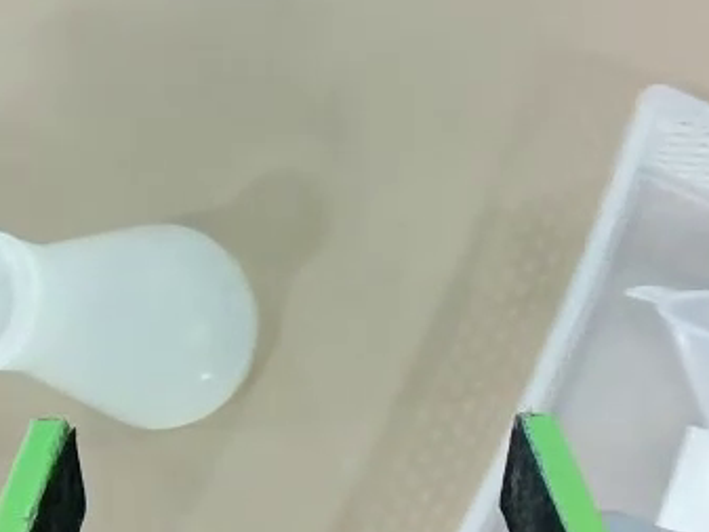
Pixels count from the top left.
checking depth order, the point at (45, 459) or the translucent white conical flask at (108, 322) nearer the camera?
It looks like the point at (45, 459) is nearer.
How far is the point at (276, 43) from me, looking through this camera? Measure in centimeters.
Depth: 39.9 cm.
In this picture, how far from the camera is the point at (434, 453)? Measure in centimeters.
About 35.9 cm from the camera.
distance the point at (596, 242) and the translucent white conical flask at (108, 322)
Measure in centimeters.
Just about 18.7 cm.
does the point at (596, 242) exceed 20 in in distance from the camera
no
